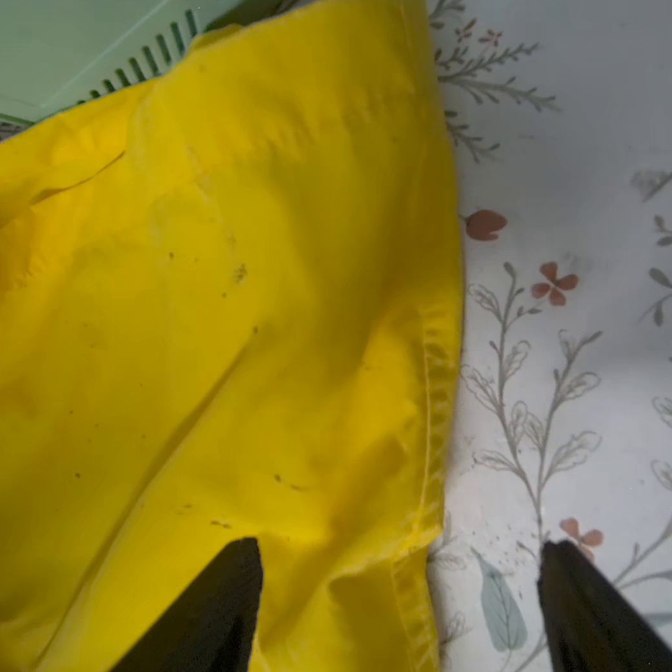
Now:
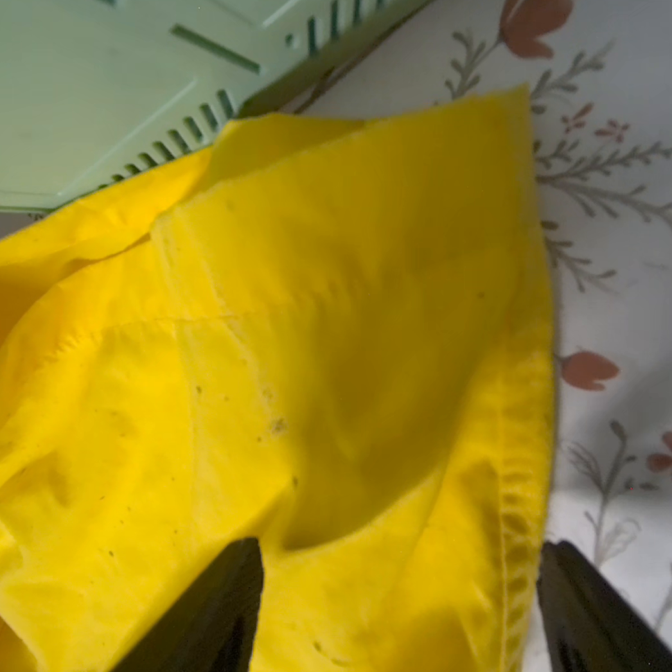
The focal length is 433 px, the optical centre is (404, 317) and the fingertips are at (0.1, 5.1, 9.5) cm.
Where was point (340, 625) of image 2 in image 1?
[297, 452]
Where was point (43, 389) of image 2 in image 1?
[12, 314]
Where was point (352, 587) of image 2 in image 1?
[305, 412]
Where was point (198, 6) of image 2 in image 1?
out of view
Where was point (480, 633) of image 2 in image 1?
[410, 433]
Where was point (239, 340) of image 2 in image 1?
[207, 195]
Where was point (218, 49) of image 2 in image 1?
out of view
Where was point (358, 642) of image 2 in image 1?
[312, 468]
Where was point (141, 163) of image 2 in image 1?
[116, 81]
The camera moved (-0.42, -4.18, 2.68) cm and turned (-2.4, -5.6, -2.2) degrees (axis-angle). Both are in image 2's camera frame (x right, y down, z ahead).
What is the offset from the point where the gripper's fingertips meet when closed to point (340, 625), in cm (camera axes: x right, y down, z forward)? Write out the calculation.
Match in image 1: (297, 452)
Lens distortion: small
Corrected for the turn = (297, 452) rotated by (2.4, 5.6, 2.2) degrees = (337, 427)
Disparity in y = 427 - 625 = -198 px
Pixels from centre = 427 - 317 = 110 px
Depth = (focal length · move down - pixels from centre · move ahead) / disparity = (433 · (-4.18) - 110 · 2.68) / (-198) = (-1809.94 - 294.8) / (-198) = -2104.74 / (-198) = 10.6 cm
Right of the camera ≈ -1.6 cm
Down from the camera ≈ 7.0 cm
From the fingertips = (right, down, depth) - fingertips = (-1.6, 7.0, 10.6) - (0.1, 5.1, 9.5) = (-1.7, 1.9, 1.1) cm
Between the fingers? no
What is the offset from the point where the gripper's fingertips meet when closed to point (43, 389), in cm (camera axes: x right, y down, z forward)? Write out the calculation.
Match in image 1: (12, 314)
Lens distortion: small
Corrected for the turn = (12, 314) rotated by (2.4, 5.6, 2.2) degrees = (83, 284)
Disparity in y = 284 - 389 = -105 px
Pixels from centre = 284 - 317 = -33 px
Depth = (focal length · move down - pixels from centre · move ahead) / disparity = (433 · (-4.18) - (-33) · 2.68) / (-105) = (-1809.94 - (-88.44)) / (-105) = -1721.5 / (-105) = 16.4 cm
Right of the camera = (x - centre x) · depth / focal length = (43 - 404) · 16.4 / 433 = -13.7 cm
Down from the camera = (y - centre y) · depth / focal length = (389 - 317) · 16.4 / 433 = 2.7 cm
From the fingertips = (right, down, depth) - fingertips = (-13.7, 2.7, 16.4) - (0.1, 5.1, 9.5) = (-13.8, -2.4, 6.9) cm
Between the fingers? no
